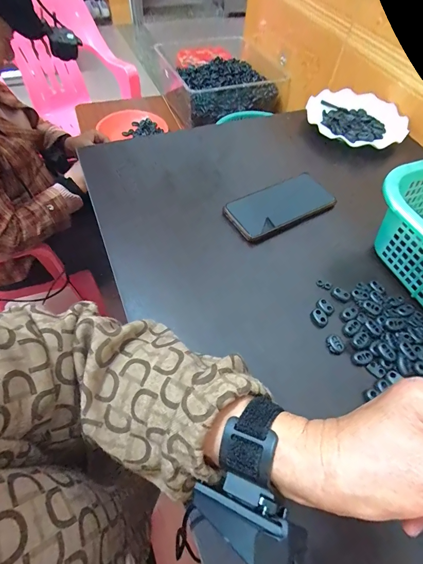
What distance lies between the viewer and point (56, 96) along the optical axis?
4.394 ft

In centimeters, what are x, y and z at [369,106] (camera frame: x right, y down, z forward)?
(30.6, -34.0, 59.4)

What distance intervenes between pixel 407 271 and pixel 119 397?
1.130ft

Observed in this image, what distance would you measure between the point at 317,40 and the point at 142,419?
869mm

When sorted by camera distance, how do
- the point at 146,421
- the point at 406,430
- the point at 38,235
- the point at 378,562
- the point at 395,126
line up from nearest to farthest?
the point at 406,430, the point at 146,421, the point at 378,562, the point at 395,126, the point at 38,235

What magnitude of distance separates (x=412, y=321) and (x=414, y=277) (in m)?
0.051

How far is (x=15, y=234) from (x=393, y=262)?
64.9 cm

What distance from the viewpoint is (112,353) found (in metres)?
0.253

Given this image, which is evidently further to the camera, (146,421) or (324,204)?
(324,204)

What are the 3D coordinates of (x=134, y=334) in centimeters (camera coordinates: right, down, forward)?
(-6.8, 4.6, 27.0)

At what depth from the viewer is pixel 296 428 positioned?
19.3 centimetres

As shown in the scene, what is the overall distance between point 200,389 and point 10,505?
122mm

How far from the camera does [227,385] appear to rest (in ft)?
0.697

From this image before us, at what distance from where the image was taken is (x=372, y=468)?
161mm

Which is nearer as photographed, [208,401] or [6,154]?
[208,401]

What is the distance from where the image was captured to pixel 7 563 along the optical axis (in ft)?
0.505

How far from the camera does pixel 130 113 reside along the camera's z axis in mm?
874

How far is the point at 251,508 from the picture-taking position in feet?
0.638

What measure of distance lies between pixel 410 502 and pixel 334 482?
0.035m

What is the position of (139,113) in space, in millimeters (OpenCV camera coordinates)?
(-205, -477, 873)

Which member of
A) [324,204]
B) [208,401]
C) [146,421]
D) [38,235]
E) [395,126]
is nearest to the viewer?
[208,401]

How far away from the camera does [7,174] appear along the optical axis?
24.11 inches

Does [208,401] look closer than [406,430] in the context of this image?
No
